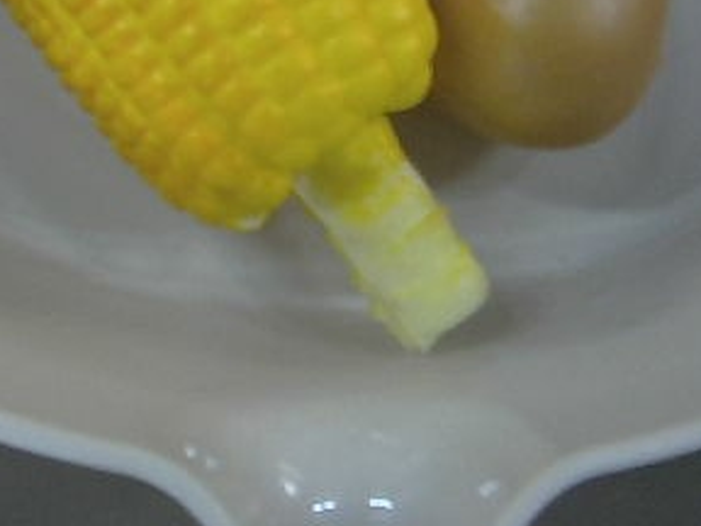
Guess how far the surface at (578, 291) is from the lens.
~19.3 cm.
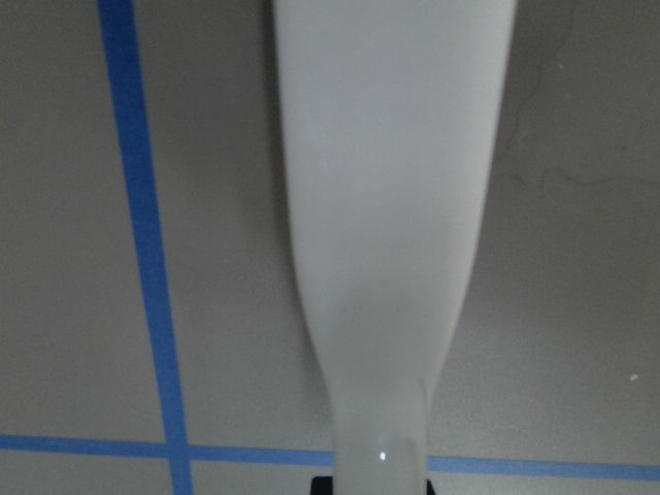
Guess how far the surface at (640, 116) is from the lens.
~14.6 cm.
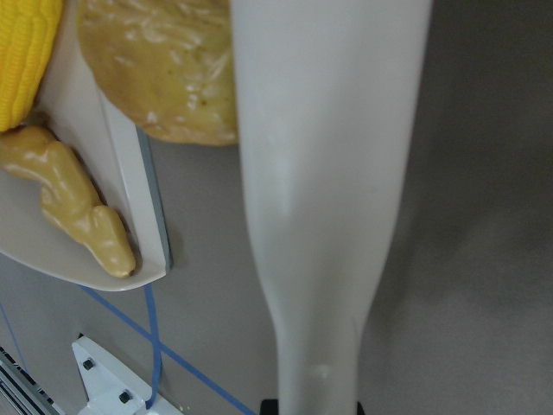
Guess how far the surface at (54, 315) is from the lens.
~47.8 cm.
